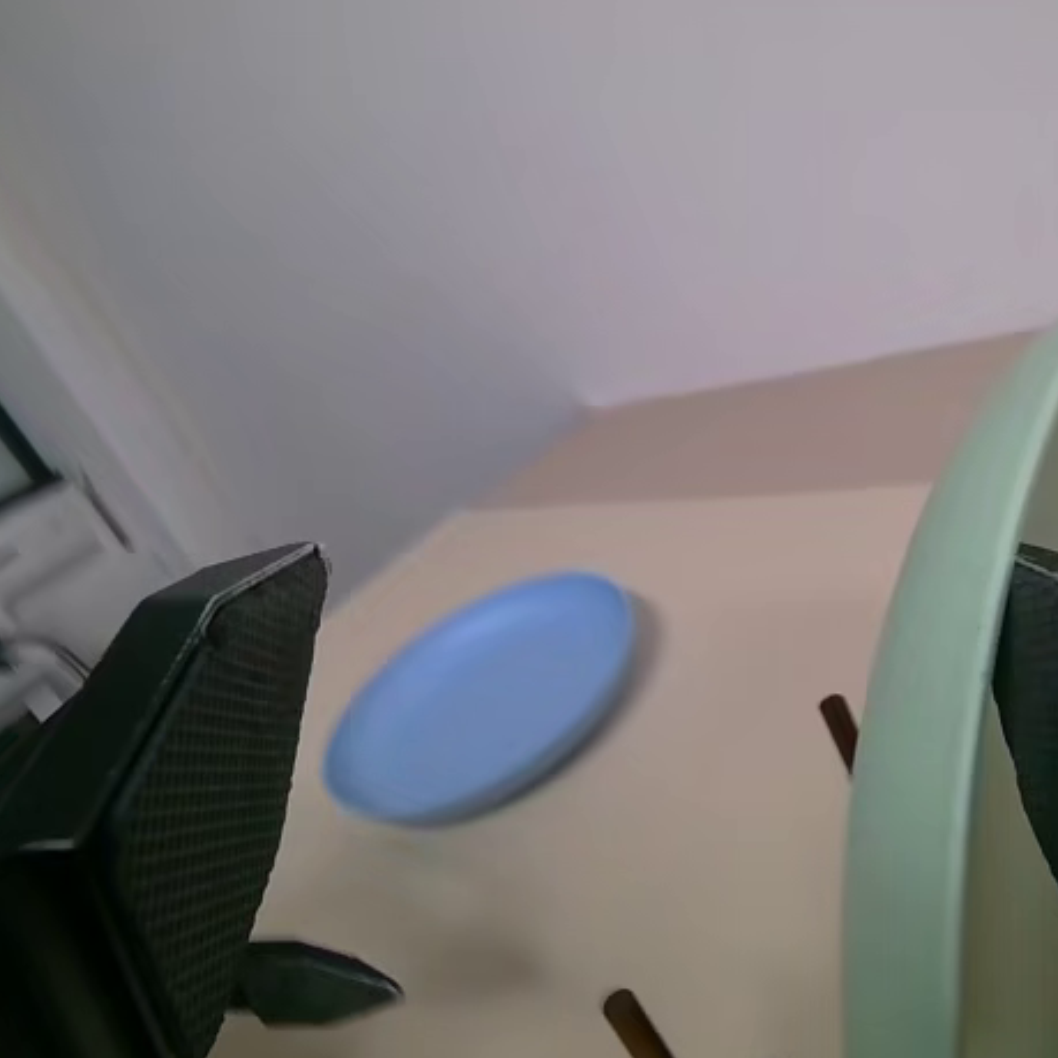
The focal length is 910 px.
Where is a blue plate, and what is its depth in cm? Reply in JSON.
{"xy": [416, 734], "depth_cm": 51.6}
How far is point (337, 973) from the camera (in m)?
0.265
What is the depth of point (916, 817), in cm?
8.2
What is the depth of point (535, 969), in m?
0.327
